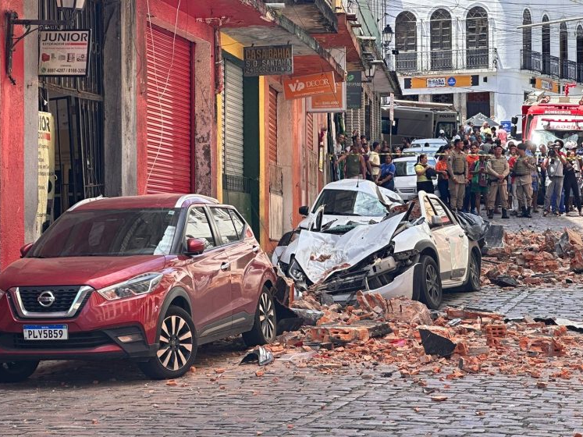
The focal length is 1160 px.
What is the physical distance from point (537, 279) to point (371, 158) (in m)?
14.5

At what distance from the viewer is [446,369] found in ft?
31.7

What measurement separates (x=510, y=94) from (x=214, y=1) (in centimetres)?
4907

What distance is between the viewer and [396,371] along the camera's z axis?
954cm

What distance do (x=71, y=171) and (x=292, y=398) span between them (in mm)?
7984

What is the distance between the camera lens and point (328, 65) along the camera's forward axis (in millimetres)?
25263

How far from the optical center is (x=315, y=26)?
23.2 meters

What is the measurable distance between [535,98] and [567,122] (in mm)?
2055

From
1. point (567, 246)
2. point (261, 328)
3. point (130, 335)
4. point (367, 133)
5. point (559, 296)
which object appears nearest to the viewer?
point (130, 335)

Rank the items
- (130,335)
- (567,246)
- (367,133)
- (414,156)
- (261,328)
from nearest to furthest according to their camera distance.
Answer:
(130,335)
(261,328)
(567,246)
(414,156)
(367,133)

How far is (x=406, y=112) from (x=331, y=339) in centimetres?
4252

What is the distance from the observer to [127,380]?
9.57 m

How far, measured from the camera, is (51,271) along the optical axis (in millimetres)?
9382

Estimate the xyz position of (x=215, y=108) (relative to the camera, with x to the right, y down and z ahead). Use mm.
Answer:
(-1312, -1900, 20156)

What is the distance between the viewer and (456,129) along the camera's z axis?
2188 inches

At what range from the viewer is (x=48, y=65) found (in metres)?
13.7

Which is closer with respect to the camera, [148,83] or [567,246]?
[148,83]

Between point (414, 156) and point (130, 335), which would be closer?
point (130, 335)

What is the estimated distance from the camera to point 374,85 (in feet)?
157

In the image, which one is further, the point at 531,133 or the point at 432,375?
the point at 531,133

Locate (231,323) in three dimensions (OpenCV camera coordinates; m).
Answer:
(-0.55, 0.95, 10.56)

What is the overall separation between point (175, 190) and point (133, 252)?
9237mm

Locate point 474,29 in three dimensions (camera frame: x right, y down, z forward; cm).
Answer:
(1023, -1056, 6508)
